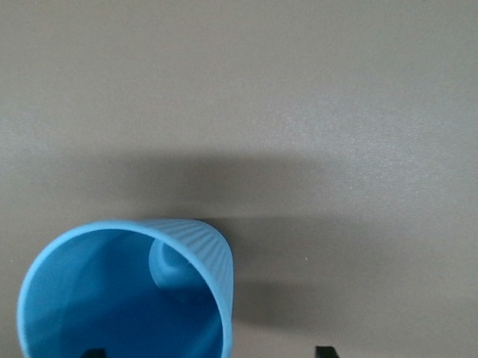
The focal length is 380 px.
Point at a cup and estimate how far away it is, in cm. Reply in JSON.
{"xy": [141, 290], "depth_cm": 23.4}
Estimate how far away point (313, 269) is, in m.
0.237
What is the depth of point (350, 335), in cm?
23.9
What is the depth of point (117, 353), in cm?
18.2
